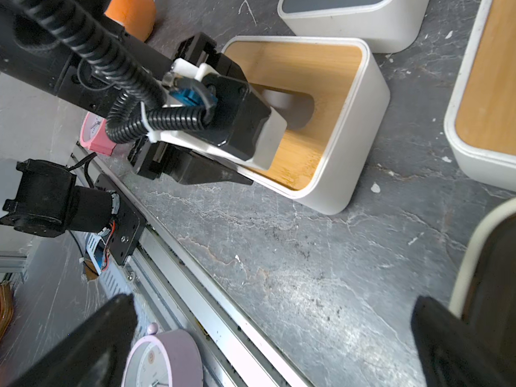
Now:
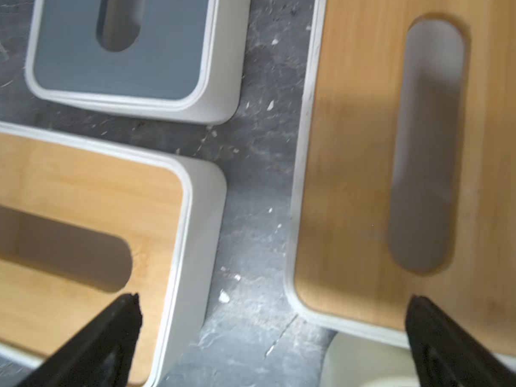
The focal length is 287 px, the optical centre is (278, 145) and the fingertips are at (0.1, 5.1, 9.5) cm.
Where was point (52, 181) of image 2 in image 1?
[274, 64]
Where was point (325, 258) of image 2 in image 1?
[491, 105]
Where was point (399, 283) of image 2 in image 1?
out of view
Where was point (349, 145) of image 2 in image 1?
out of view
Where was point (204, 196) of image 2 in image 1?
[372, 87]
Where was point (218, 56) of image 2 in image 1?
out of view
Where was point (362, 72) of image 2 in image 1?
out of view
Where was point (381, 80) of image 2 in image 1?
out of view
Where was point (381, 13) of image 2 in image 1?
out of view
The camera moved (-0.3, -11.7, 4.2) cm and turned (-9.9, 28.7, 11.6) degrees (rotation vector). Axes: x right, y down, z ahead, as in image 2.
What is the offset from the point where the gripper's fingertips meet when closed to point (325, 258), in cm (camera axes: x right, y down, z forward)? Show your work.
Same point in image 1: (491, 105)
Lens distortion: small
With the camera's turn undone = (491, 105) rotated by (9.9, -28.7, -11.6) degrees = (308, 42)
Shift in y = 42 - 258 = -216 px
Pixels from centre = 42 - 145 = -103 px
Depth = (focal length * move down - pixels from centre * move ahead) / shift = (287 * (-11.7) - (-103) * 4.2) / (-216) = (-3357.9 - (-432.6)) / (-216) = -2925.3 / (-216) = 13.5 cm
Right of the camera: about 2.3 cm
Down from the camera: about 5.0 cm
Offset = (right, down, depth) - fingertips = (2.3, 5.0, 13.5) - (0.1, 5.1, 9.5) = (2.2, -0.1, 4.0) cm
If I closed now, would that point be between the fingertips? no
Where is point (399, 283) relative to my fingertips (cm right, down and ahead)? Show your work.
Same point in image 1: out of view, so can't triangulate
Estimated depth: about 13.6 cm
Right of the camera: about 5.8 cm
Down from the camera: about 6.1 cm
Offset = (right, down, depth) - fingertips = (5.8, 6.1, 13.6) - (0.1, 5.1, 9.5) = (5.7, 1.0, 4.1) cm
If I closed now, would that point be between the fingertips? no
